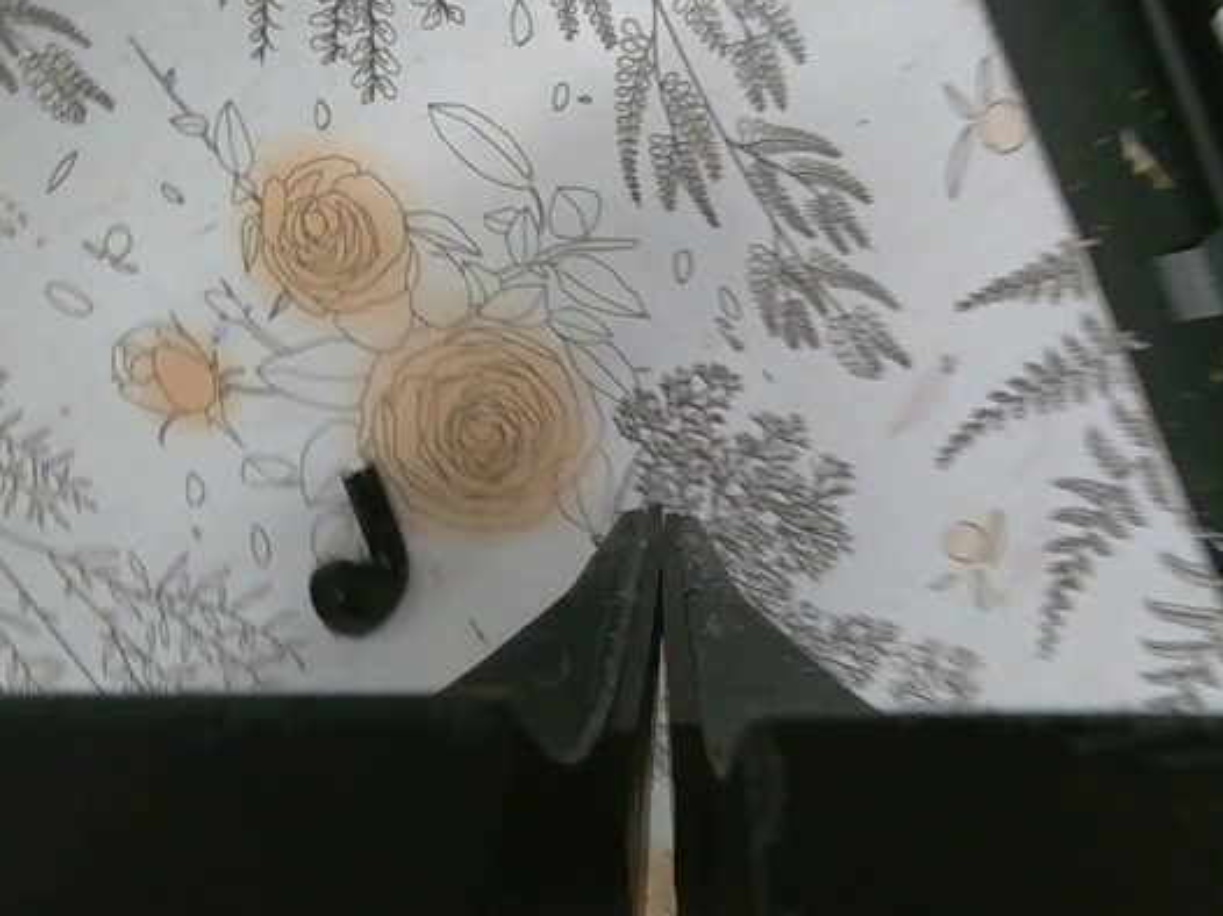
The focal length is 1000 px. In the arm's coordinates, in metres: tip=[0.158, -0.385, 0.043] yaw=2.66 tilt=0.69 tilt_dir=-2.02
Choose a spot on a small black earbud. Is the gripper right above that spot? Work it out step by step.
Small black earbud: at (359, 587)
Going straight down, the gripper lands at: (667, 484)
Offset right in the picture ~ -0.056 m
Offset up in the picture ~ -0.019 m
Picture right, in the arm's axes = (cos(yaw), sin(yaw)) = (cos(2.66), sin(2.66)) = (-0.886, 0.463)
Picture up, in the arm's axes = (-sin(yaw), cos(yaw)) = (-0.463, -0.886)
Move = offset right * picture right + offset up * picture up = -0.056 * (-0.886, 0.463) + (-0.019) * (-0.463, -0.886) = (0.058, -0.009) m
New position = tip + move = (0.158, -0.385) + (0.058, -0.009) = (0.216, -0.394) m
Length of the move = sqrt(0.058**2 + (-0.009)**2) = 0.059 m
Lined up (within 0.02 m)? 0.059 >= 0.02, so no
